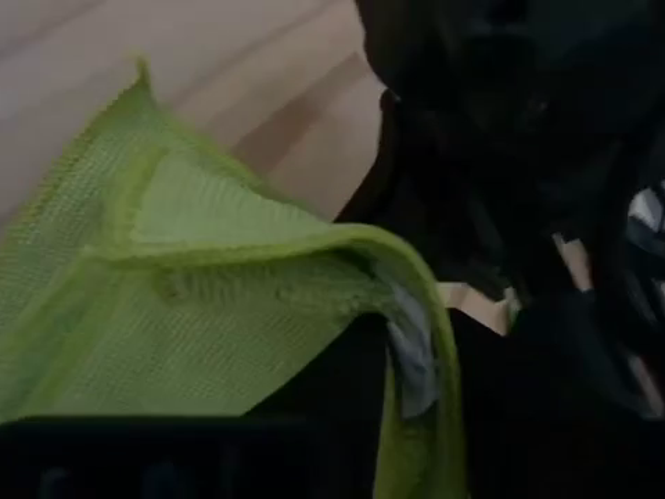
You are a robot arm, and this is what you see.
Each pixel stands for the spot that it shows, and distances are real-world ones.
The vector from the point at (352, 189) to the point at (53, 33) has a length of 12.3 centimetres.
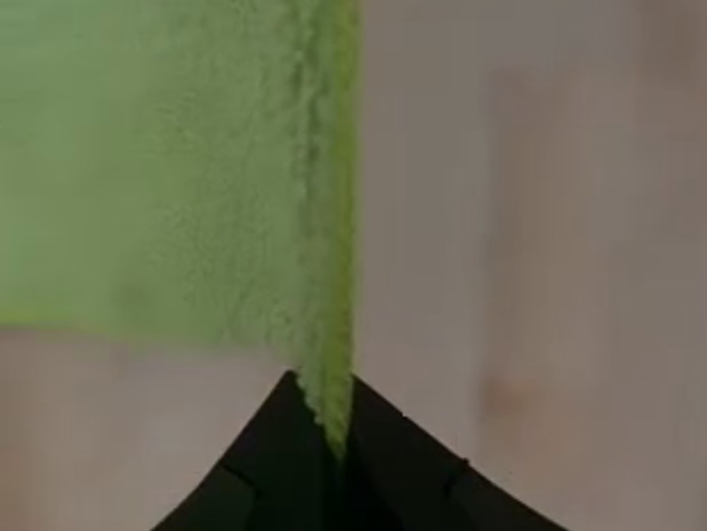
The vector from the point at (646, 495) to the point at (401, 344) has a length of 12.6 centimetres.
